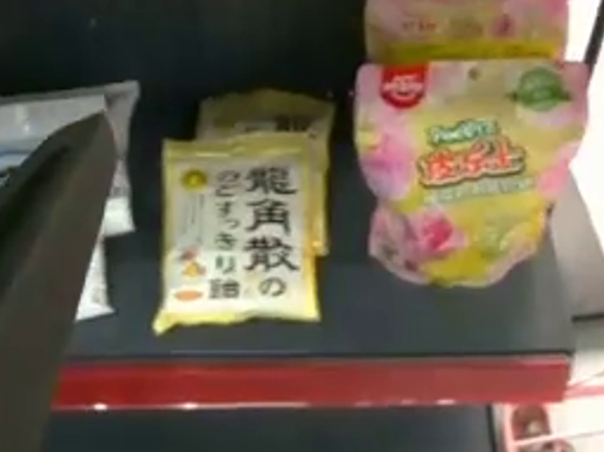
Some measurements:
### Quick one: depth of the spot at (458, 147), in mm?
570

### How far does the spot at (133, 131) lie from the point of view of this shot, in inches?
30.4

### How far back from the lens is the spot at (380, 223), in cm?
64.7

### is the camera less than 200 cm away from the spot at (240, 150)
Yes

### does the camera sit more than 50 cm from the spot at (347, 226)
Yes

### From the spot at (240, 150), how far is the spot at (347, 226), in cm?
12.2

